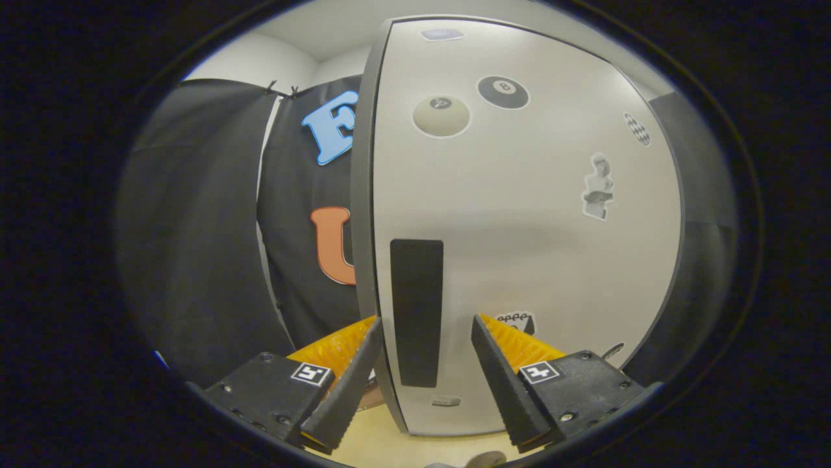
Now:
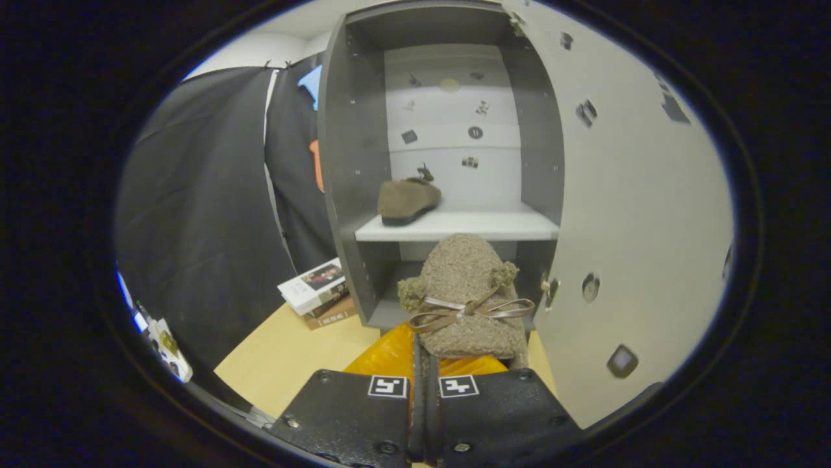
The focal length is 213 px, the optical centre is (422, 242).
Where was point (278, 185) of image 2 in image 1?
[271, 253]
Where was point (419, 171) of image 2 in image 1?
hidden
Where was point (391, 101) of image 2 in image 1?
hidden
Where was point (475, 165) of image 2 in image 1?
hidden
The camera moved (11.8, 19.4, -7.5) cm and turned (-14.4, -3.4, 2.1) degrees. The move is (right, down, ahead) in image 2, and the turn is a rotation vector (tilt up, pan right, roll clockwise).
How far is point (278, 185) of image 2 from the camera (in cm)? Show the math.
In image 1: (271, 253)
Lens distortion: too large to triangulate
Depth ≈ 81.0 cm
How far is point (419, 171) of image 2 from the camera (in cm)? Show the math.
In image 1: hidden, so can't triangulate
Depth ≈ 52.3 cm
